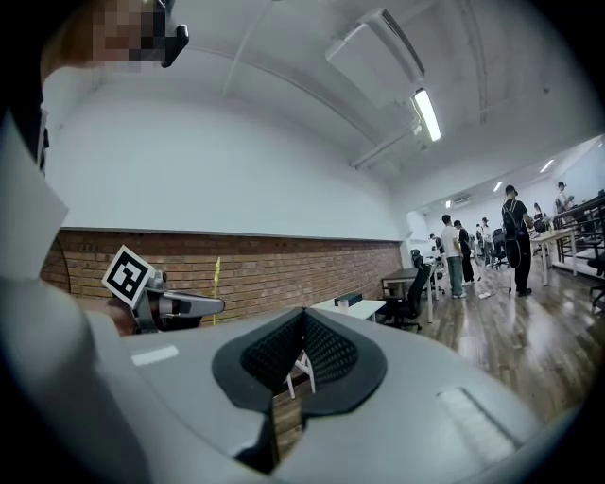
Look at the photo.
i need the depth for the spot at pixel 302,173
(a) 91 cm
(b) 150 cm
b
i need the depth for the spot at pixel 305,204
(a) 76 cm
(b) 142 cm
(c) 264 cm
b
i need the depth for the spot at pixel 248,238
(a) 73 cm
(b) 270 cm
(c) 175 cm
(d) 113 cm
d
